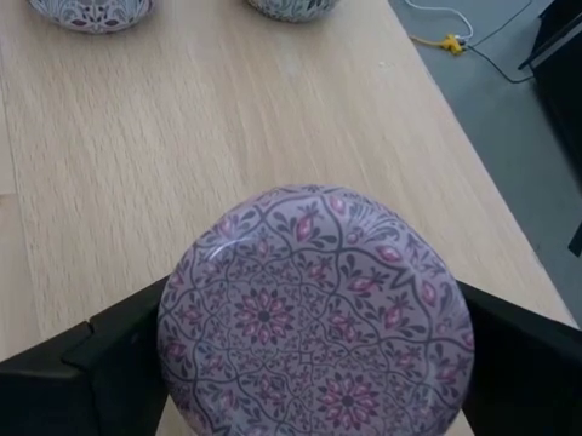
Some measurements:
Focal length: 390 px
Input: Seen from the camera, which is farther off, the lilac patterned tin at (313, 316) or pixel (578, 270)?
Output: Pixel (578, 270)
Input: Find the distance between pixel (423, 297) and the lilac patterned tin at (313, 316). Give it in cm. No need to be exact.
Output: Approx. 2 centimeters
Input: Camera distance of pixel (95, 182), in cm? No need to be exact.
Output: Approx. 12 centimeters
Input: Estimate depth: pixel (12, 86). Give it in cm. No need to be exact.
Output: Approx. 13 centimeters
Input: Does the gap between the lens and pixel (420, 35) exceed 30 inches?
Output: Yes
